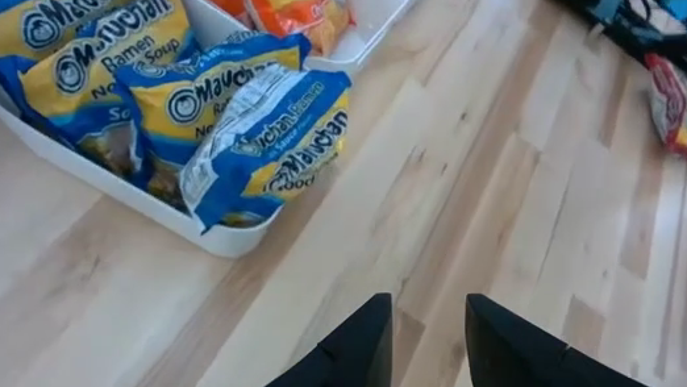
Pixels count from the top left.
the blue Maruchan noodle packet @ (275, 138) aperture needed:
65mm.
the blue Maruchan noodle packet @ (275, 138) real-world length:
129mm.
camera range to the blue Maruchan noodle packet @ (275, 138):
256mm.
